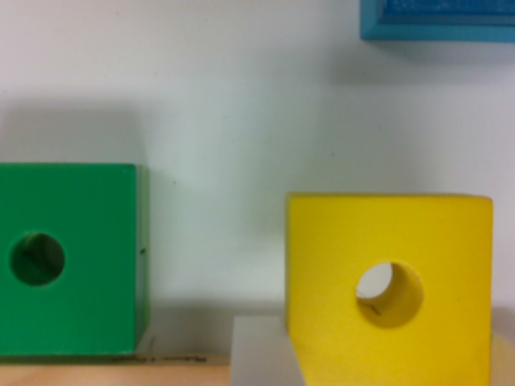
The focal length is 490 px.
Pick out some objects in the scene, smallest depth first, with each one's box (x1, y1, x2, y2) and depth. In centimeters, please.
green block with hole: [0, 164, 148, 357]; 15.0 cm
blue block: [360, 0, 515, 42]; 16.0 cm

